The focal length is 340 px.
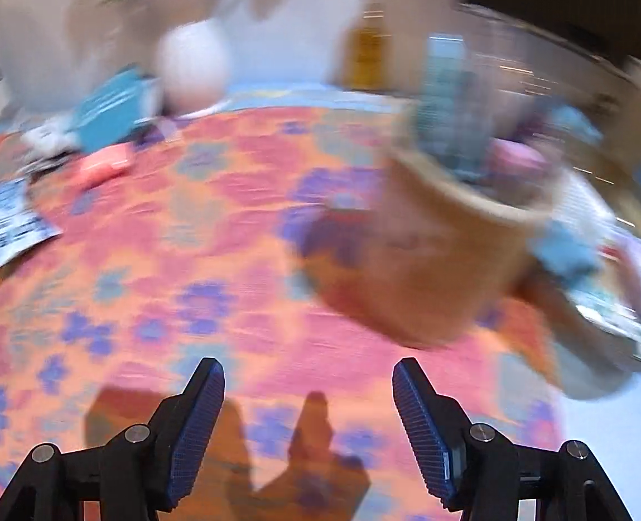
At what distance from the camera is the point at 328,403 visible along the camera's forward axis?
0.18 meters

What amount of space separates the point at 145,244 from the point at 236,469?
0.19m

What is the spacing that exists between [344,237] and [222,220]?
0.10 metres

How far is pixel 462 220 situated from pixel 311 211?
0.17 m

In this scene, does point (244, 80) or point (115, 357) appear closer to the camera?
point (115, 357)

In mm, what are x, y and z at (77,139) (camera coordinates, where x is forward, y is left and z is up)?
(313, 283, 147)

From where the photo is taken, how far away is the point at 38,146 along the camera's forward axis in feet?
0.95

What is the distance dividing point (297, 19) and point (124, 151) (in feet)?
0.94

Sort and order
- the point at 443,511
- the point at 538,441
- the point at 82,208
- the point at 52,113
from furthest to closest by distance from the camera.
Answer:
1. the point at 52,113
2. the point at 82,208
3. the point at 538,441
4. the point at 443,511

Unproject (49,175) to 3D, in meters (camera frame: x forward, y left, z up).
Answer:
(0.315, 0.328, 0.109)

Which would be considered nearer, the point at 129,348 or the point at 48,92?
the point at 129,348

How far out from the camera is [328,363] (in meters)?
0.20

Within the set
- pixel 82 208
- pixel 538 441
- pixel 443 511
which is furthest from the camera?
pixel 82 208

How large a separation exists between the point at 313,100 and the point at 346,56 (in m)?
0.10

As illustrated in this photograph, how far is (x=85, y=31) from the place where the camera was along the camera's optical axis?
352 mm

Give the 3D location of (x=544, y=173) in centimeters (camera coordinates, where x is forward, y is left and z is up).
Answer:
(13.1, -10.4, 4.1)

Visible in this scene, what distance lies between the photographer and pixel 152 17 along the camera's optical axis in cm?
36.0

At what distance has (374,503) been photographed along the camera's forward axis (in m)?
0.15

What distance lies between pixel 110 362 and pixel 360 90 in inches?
17.37

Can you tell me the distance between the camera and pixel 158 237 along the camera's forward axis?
258 millimetres

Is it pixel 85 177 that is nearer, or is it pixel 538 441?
pixel 538 441

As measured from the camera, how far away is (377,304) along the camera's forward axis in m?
0.20

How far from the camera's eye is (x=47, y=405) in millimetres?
164
